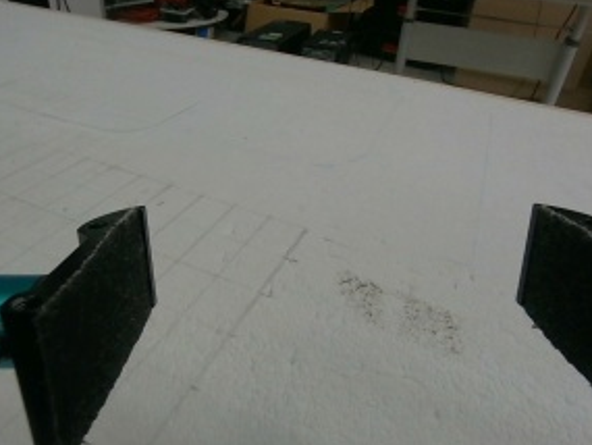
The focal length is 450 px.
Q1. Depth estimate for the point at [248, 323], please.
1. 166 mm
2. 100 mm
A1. 1. 166 mm

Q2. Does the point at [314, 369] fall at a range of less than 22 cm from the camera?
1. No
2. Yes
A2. 2. Yes

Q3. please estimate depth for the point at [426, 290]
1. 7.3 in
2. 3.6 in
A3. 1. 7.3 in

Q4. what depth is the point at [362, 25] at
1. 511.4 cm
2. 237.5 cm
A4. 2. 237.5 cm

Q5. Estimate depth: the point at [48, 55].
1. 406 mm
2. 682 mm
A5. 1. 406 mm

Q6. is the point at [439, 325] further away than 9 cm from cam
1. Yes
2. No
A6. 1. Yes

